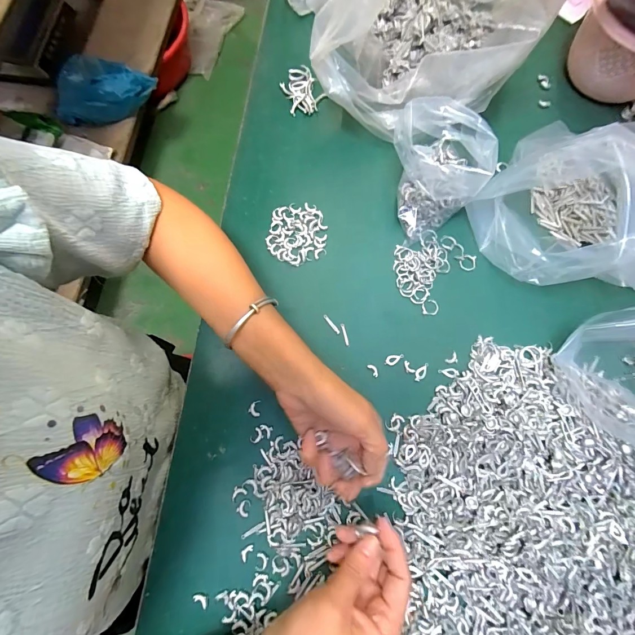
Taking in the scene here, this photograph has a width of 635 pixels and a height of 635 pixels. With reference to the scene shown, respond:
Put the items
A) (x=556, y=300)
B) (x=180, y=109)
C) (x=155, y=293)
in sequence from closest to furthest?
(x=556, y=300), (x=155, y=293), (x=180, y=109)

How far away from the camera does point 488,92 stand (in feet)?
1.19

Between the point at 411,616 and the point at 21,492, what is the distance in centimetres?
31.2

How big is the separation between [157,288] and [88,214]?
0.98m

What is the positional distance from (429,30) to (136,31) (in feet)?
4.03

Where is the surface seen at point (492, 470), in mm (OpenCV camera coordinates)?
(161, 141, 308)

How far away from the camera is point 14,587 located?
0.16m

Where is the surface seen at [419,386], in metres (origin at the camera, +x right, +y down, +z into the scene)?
(0.104, 0.070, 0.341)

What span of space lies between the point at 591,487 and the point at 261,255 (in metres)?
0.39

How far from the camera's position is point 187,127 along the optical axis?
126.6 centimetres

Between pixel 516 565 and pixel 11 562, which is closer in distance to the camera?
pixel 11 562

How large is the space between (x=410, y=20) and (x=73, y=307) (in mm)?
476

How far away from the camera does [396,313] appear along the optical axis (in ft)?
1.18

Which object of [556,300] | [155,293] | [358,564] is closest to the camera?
[358,564]

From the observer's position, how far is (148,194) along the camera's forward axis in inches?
11.05

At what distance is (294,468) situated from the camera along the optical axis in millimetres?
318

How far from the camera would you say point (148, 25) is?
3.708 feet

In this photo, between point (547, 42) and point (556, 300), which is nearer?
point (556, 300)

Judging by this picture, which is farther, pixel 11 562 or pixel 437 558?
pixel 437 558

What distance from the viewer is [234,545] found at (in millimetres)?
306

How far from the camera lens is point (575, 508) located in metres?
0.30

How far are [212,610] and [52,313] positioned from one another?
28.1 centimetres

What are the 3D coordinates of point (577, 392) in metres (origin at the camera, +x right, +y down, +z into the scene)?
(0.255, 0.074, 0.328)
